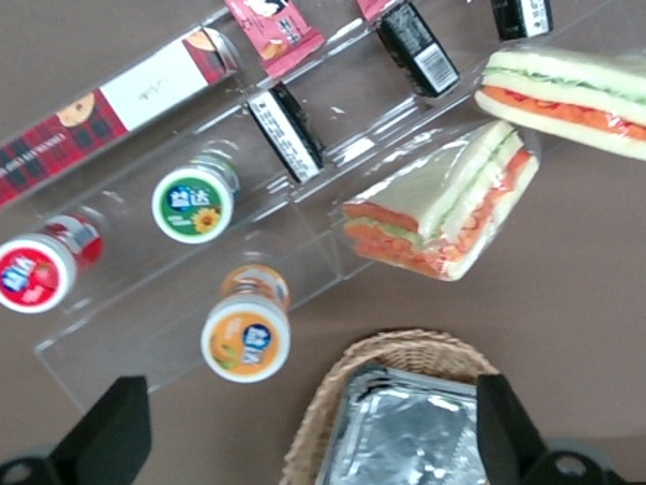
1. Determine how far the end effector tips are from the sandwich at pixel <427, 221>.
18.3 cm.
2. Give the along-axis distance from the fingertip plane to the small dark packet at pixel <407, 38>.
That'd be 28.3 cm.
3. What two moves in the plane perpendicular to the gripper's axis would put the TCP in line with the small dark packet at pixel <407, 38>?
The gripper should go 4.9 cm right and 12.8 cm up.
